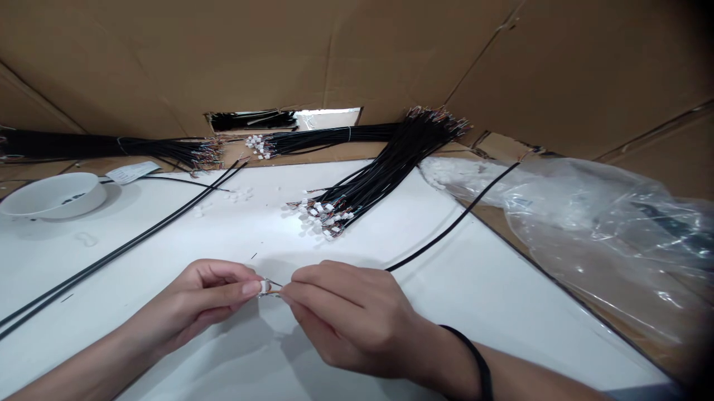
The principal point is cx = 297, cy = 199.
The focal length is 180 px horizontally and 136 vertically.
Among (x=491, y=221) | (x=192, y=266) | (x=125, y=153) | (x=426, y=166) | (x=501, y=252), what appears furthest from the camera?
(x=125, y=153)

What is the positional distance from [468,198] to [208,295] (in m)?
0.401

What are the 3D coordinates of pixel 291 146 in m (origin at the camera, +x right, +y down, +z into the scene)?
(-0.014, -0.170, 0.426)

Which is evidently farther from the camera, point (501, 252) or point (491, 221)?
point (491, 221)

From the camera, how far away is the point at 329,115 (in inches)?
24.61

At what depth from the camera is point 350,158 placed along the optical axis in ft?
1.374

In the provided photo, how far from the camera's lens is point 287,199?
325mm

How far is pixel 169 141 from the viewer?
396mm

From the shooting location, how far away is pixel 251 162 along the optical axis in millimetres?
404

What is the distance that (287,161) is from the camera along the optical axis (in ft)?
1.340

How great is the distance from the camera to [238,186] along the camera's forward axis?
0.345 m

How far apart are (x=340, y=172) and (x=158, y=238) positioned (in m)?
0.359

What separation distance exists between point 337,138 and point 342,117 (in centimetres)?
24.3

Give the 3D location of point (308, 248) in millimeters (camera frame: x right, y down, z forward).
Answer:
(15, 91, 250)

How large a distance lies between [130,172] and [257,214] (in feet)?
1.020

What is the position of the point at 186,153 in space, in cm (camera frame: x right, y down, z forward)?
(-24.0, -13.4, 38.2)

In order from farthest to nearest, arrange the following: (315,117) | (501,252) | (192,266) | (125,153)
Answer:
(315,117) → (125,153) → (501,252) → (192,266)

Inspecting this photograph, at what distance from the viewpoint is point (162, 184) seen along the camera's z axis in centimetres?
35.6

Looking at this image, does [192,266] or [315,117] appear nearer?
[192,266]

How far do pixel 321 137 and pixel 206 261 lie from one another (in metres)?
0.422

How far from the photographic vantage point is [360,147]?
454mm

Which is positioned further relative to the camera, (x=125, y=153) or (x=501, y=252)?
(x=125, y=153)

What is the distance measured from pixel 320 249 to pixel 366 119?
0.491 m
